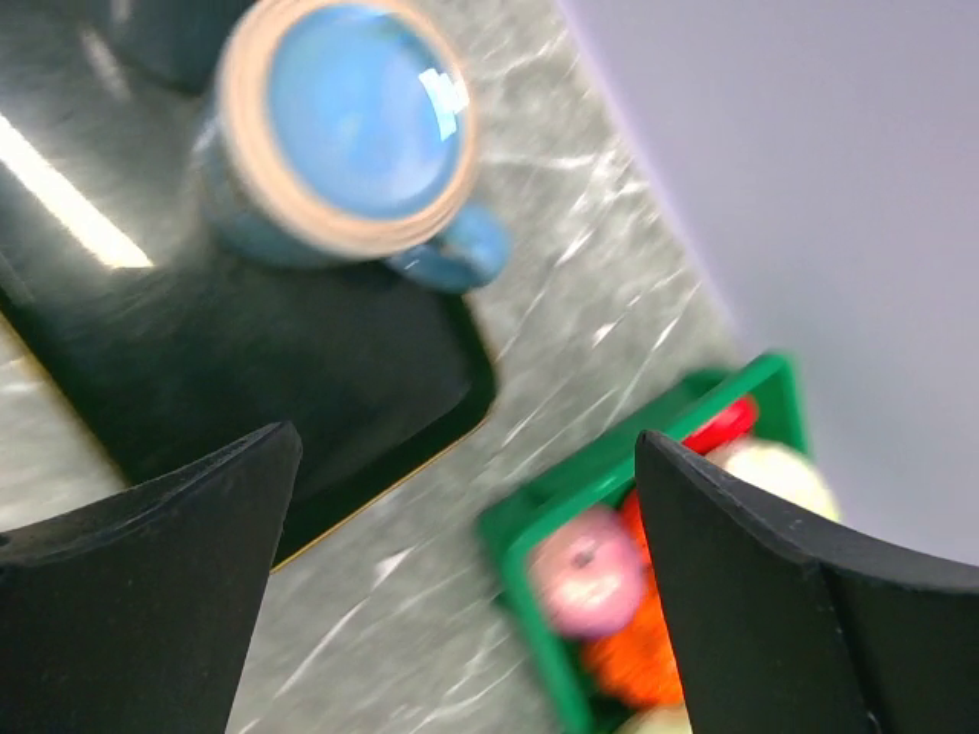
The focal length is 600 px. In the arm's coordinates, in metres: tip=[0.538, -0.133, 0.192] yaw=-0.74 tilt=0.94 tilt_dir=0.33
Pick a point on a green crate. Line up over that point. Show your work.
Green crate: at (592, 474)
Spot straight below the gripper: (286, 377)
Offset right in the picture ≈ 0.155 m
Offset up in the picture ≈ -0.057 m
Picture right, in the arm's axes = (cos(yaw), sin(yaw)) = (cos(-0.74), sin(-0.74)) = (0.738, -0.674)
Picture up, in the arm's axes = (-sin(yaw), cos(yaw)) = (0.674, 0.738)
Move = offset right * picture right + offset up * picture up = 0.155 * (0.738, -0.674) + (-0.057) * (0.674, 0.738) = (0.076, -0.147) m
New position = tip + move = (0.538, -0.133) + (0.076, -0.147) = (0.614, -0.280) m
Distance to move = sqrt(0.076^2 + (-0.147)^2) = 0.165 m
Lined up before moving (within 0.02 m)? 0.165 >= 0.02, so no
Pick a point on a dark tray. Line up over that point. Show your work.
Dark tray: at (181, 344)
Spot straight below the gripper: (286, 377)
Offset right in the picture ≈ -0.045 m
Offset up in the picture ≈ 0.017 m
Picture right, in the arm's axes = (cos(yaw), sin(yaw)) = (cos(-0.74), sin(-0.74)) = (0.738, -0.674)
Picture up, in the arm's axes = (-sin(yaw), cos(yaw)) = (0.674, 0.738)
Move = offset right * picture right + offset up * picture up = -0.045 * (0.738, -0.674) + 0.017 * (0.674, 0.738) = (-0.022, 0.043) m
New position = tip + move = (0.538, -0.133) + (-0.022, 0.043) = (0.516, -0.090) m
Distance to move = sqrt((-0.022)^2 + 0.043^2) = 0.048 m
Lined up before moving (within 0.02 m)? 0.048 >= 0.02, so no
